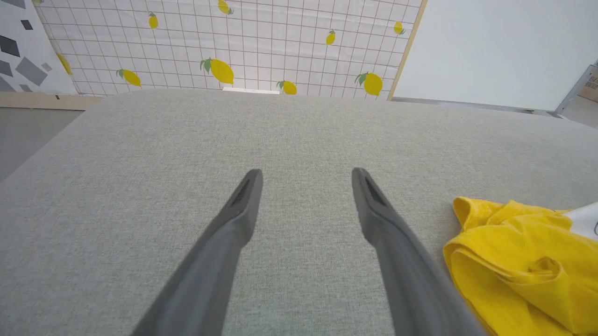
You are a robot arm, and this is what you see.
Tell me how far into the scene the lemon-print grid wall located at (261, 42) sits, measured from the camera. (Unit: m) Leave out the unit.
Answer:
0.786
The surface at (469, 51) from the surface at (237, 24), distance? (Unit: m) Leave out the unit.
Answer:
1.031
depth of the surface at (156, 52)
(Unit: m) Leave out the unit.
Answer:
0.786
